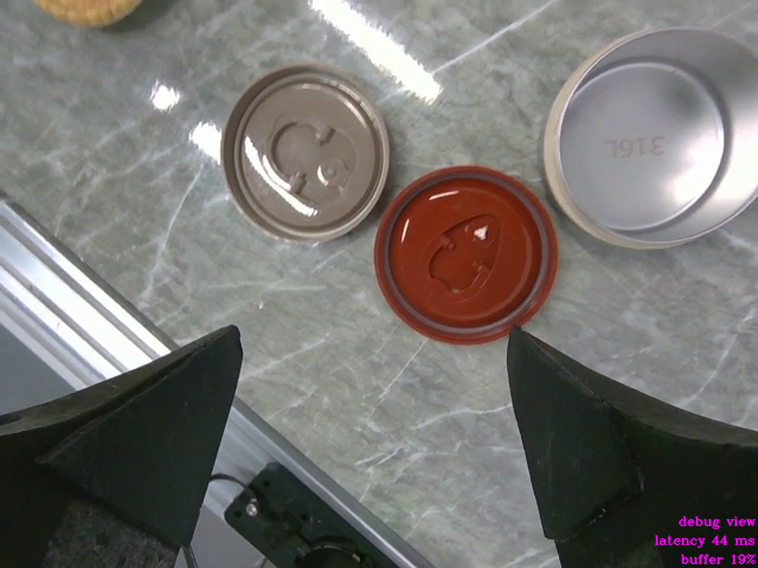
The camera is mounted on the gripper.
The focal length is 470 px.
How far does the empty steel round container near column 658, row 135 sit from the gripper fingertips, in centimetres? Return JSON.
{"answer_cm": 23.8}

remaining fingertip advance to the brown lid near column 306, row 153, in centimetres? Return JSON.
{"answer_cm": 19.1}

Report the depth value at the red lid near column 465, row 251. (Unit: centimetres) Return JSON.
{"answer_cm": 31.3}

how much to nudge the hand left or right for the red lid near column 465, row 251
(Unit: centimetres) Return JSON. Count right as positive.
{"right_cm": 5.6}

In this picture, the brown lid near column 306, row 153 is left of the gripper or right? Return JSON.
{"answer": "left"}

